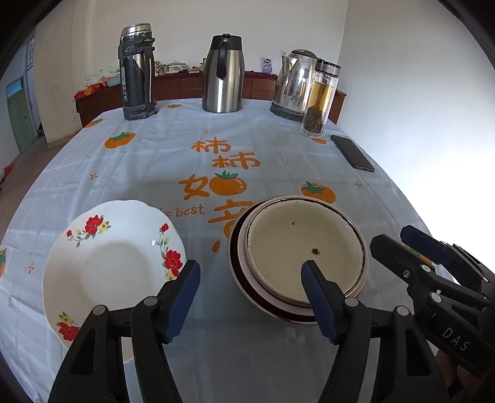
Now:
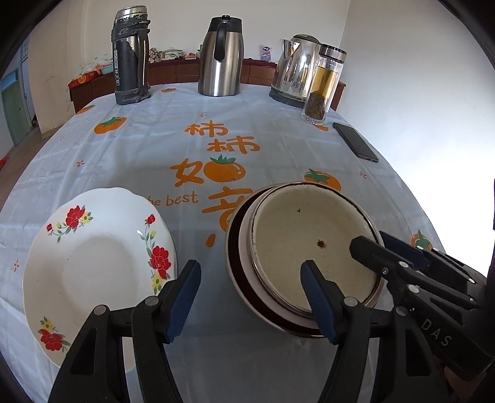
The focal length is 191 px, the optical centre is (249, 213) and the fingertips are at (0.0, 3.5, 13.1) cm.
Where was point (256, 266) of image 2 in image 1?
[252, 268]
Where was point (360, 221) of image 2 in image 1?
[348, 231]
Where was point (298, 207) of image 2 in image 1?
[291, 220]
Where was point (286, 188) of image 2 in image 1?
[277, 203]
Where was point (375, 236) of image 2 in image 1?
[362, 245]
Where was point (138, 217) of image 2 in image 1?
[153, 226]
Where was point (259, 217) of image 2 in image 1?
[253, 227]
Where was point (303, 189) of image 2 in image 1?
[293, 204]
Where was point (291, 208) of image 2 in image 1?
[284, 220]
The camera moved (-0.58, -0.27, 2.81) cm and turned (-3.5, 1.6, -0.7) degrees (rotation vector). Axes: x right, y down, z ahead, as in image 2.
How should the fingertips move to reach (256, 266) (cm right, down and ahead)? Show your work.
In image 1: (252, 268)
Lens distortion: too large to triangulate
Depth by eye ≈ 10.7 cm
Right of the camera = (x - centre x) · depth / focal length = (256 - 249) · 10.7 / 191 = 0.4 cm
Down from the camera = (y - centre y) · depth / focal length = (266 - 213) · 10.7 / 191 = 3.0 cm
From the fingertips = (right, down, depth) - fingertips = (0.4, 3.0, 10.7) - (0.0, 3.5, 13.1) = (0.4, -0.5, -2.4) cm
If I closed now, would that point be between the fingertips? maybe
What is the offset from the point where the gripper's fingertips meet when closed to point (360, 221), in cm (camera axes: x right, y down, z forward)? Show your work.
In image 1: (348, 231)
Lens distortion: too large to triangulate
Depth by eye ≈ 14.3 cm
Right of the camera ≈ 9.5 cm
Down from the camera ≈ 0.6 cm
From the fingertips = (right, down, depth) - fingertips = (9.5, 0.6, 14.3) - (0.0, 3.5, 13.1) = (9.5, -2.9, 1.2) cm
If I closed now, would that point be between the fingertips? no
